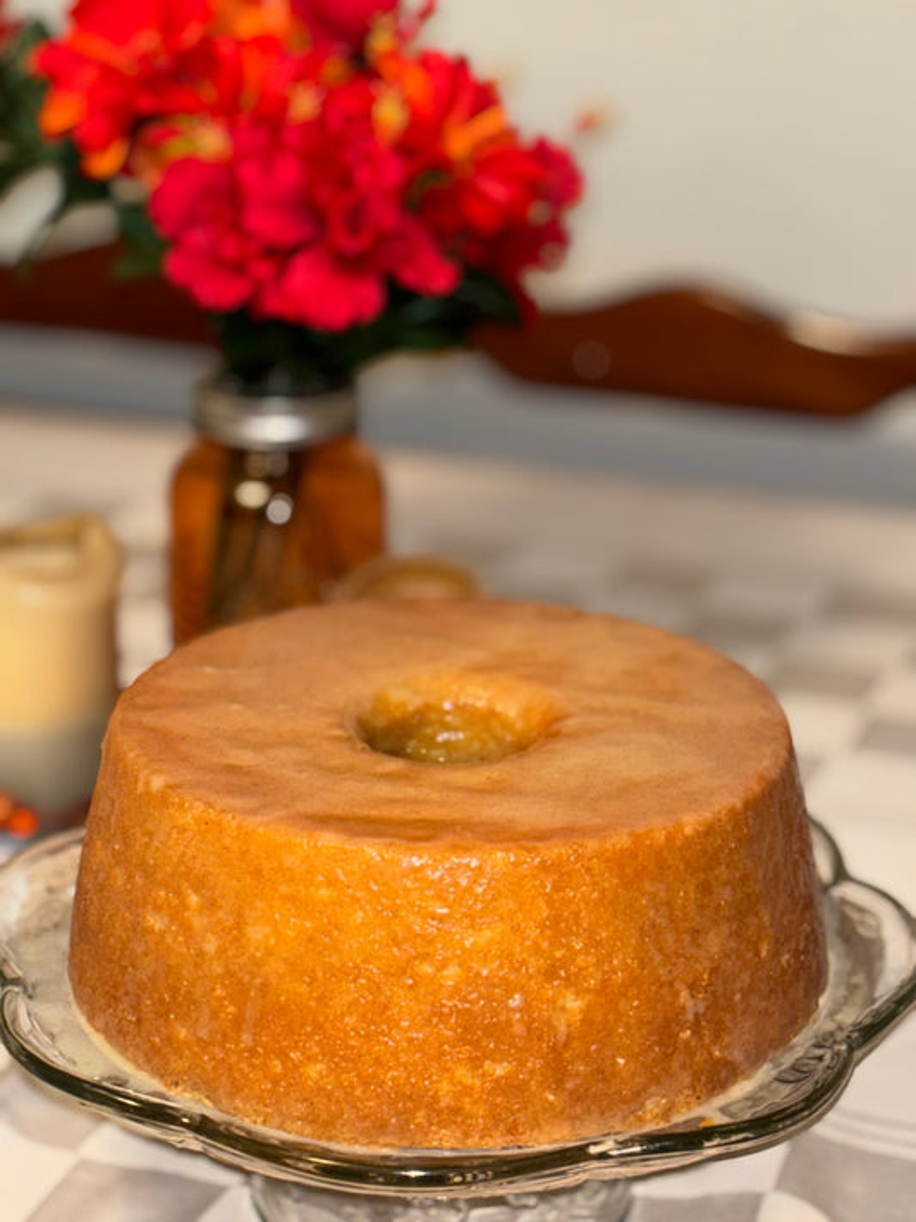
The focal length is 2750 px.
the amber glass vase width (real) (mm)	93
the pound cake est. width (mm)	235
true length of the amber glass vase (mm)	131
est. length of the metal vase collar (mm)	69
